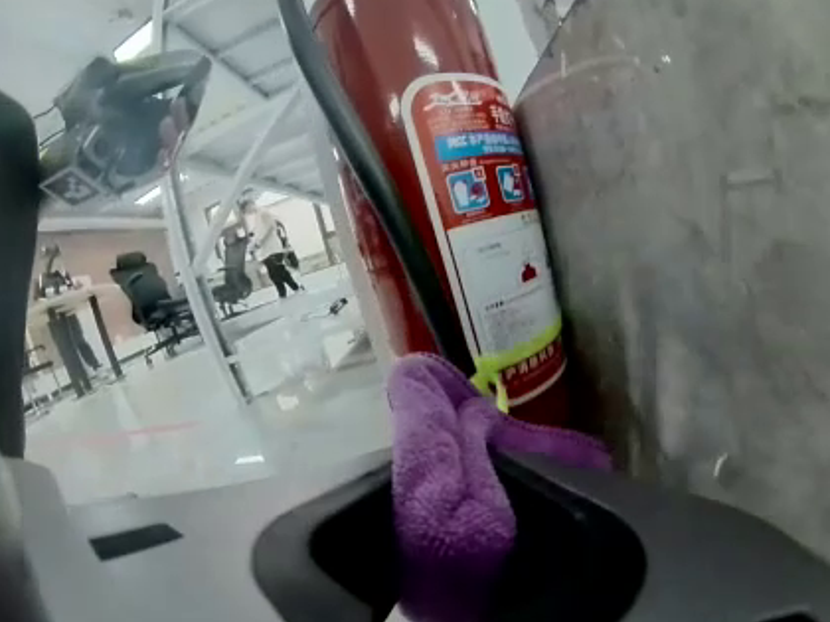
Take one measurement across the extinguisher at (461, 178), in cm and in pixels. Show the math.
Physical size ~ 10.5 cm
Edge pixels: (351, 215), (524, 157)
Size in the image = sqrt((524 - 351)**2 + (215 - 157)**2) = 182 px
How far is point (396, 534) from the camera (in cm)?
6.9
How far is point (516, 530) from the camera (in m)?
0.068
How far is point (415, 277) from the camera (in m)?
0.137
